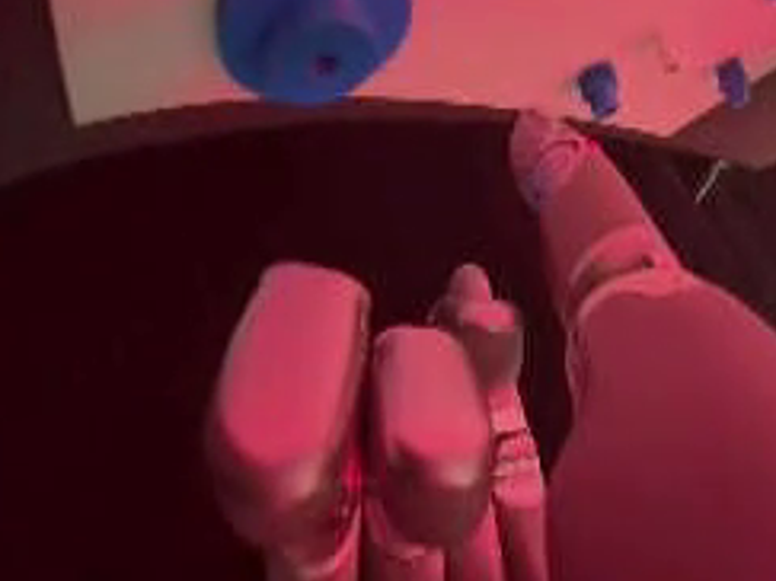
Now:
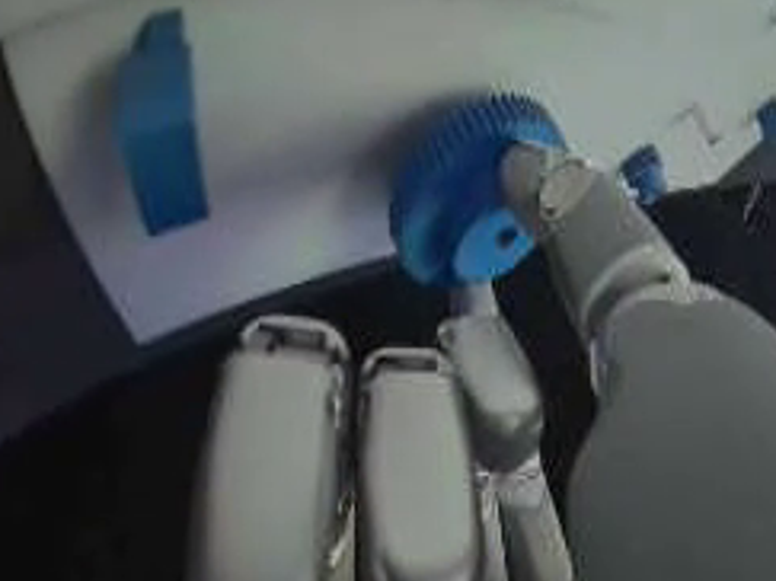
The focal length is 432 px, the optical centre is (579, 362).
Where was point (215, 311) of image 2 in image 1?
[154, 109]
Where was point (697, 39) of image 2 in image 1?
out of view
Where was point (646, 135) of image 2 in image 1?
[605, 49]
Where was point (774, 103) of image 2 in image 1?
[735, 62]
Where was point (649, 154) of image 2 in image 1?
[606, 70]
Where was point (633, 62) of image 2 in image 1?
out of view
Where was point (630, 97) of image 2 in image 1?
out of view
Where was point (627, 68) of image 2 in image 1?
out of view
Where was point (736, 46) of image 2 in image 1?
out of view
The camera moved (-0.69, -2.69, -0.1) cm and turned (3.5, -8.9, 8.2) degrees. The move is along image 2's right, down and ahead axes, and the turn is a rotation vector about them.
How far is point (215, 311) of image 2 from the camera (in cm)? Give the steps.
In image 1: (154, 109)
Lens distortion: too large to triangulate
Depth ≈ 11.6 cm
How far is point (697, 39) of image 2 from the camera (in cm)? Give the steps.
In image 1: out of view, so can't triangulate
Depth ≈ 14.8 cm
